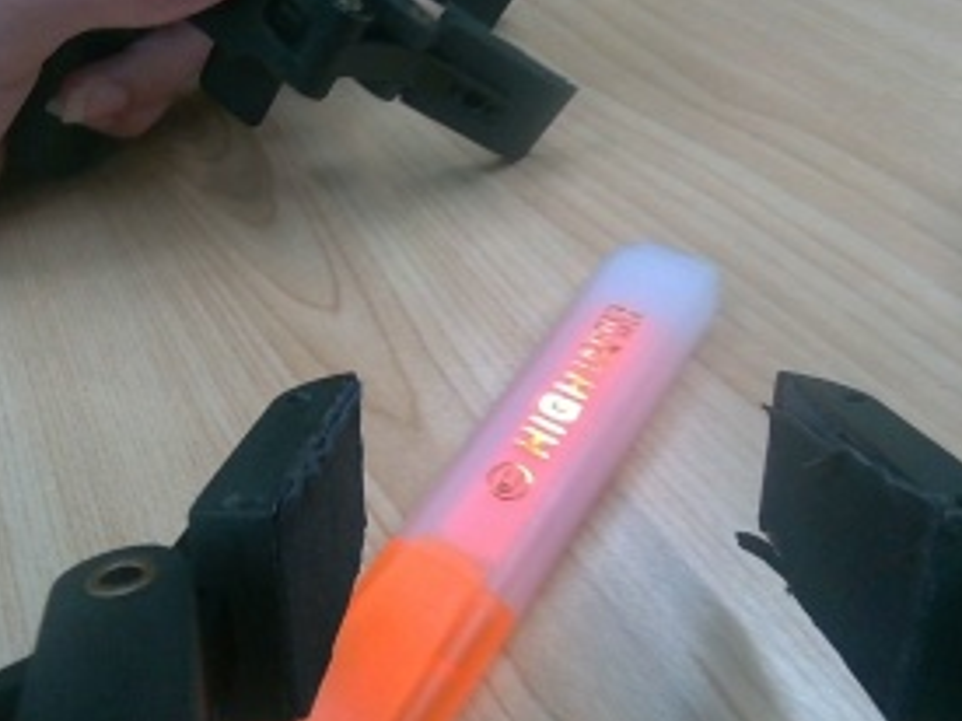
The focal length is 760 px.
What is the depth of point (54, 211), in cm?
21.2
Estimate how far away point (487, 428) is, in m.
0.137
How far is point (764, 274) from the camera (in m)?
0.168
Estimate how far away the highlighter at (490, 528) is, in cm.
12.6
